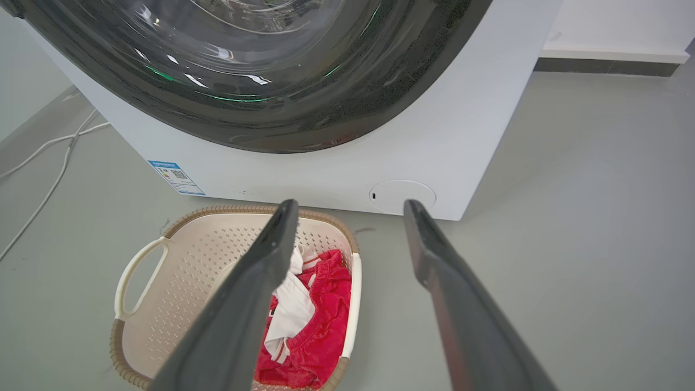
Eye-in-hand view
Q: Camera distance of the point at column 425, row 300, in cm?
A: ~45 cm
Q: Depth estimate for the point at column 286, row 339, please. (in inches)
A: ~14 in
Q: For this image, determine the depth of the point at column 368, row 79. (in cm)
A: ~27 cm
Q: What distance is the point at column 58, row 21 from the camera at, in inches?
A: ~11 in
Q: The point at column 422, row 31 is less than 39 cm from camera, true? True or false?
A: true
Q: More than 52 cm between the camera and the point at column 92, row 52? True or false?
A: false
